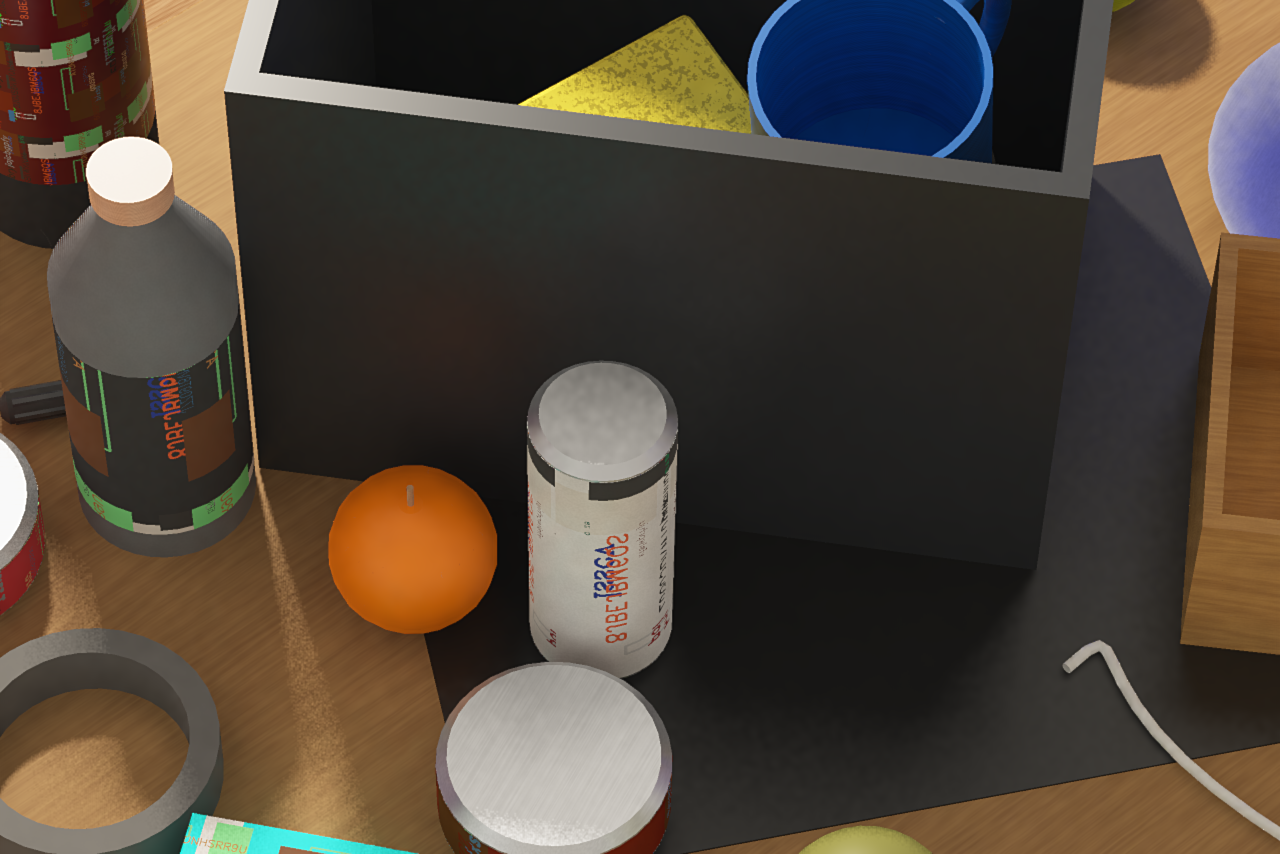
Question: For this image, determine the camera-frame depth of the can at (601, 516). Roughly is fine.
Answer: 1.6 m

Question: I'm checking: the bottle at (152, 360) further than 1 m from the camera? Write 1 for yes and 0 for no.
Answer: 1

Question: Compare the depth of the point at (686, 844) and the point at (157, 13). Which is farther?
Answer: the point at (157, 13)

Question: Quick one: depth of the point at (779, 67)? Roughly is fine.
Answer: 1.7 m

